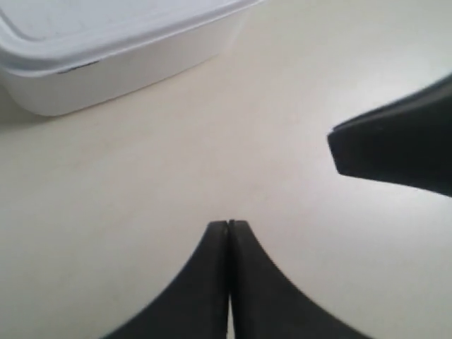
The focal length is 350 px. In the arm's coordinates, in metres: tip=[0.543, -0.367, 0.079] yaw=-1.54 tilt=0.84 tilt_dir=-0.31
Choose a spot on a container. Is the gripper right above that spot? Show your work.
Container: pixel (106, 49)
Spot straight below the gripper: (165, 273)
Error right in the image: about -0.053 m
Error up in the image: about 0.110 m
Image right, in the arm's axes = (cos(yaw), sin(yaw)) = (cos(-1.54), sin(-1.54)) = (0.031, -1.000)
Image up, in the arm's axes = (-sin(yaw), cos(yaw)) = (1.000, 0.031)
Move = error right * image right + error up * image up = -0.053 * (0.031, -1.000) + 0.110 * (1.000, 0.031) = (0.108, 0.056) m
Goal = tip + move = (0.543, -0.367) + (0.108, 0.056) = (0.651, -0.311) m
Length of the move = sqrt(0.108^2 + 0.056^2) = 0.122 m
Lined up (within 0.02 m)? 0.122 >= 0.02, so no
